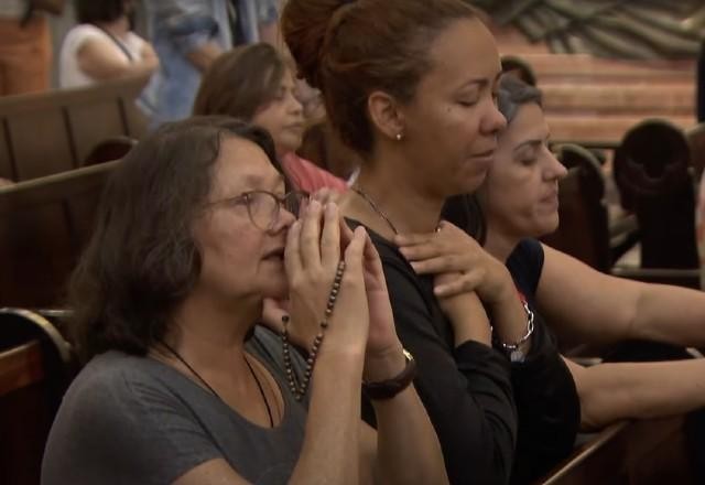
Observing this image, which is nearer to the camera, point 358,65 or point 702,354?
point 358,65

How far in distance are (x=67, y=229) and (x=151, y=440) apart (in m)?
4.38

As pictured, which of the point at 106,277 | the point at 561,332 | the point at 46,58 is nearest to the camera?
the point at 106,277

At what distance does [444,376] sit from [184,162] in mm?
638

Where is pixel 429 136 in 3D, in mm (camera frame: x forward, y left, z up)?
(4809, -112, 155)

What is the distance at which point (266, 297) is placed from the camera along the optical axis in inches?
157

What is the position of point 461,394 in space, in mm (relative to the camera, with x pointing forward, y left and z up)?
(4484, -148, -206)

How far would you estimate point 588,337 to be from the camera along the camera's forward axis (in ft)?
19.8

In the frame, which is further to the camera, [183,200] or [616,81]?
[616,81]

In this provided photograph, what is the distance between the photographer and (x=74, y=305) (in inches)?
160

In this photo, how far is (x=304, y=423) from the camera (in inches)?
165

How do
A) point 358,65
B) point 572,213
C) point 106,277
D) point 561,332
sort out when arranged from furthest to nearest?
point 572,213 > point 561,332 > point 358,65 > point 106,277

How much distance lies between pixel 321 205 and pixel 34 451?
57.3 inches

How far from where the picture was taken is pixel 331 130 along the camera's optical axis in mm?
5133

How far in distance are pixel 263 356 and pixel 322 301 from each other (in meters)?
0.53

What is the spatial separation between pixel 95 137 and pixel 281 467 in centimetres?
789

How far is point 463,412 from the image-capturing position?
176 inches

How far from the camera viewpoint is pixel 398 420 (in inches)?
163

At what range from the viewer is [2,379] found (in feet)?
16.4

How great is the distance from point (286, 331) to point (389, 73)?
799 mm

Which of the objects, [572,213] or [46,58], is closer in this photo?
[572,213]

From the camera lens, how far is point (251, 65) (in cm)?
853

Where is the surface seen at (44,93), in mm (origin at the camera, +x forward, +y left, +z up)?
(11469, 1073, 520)
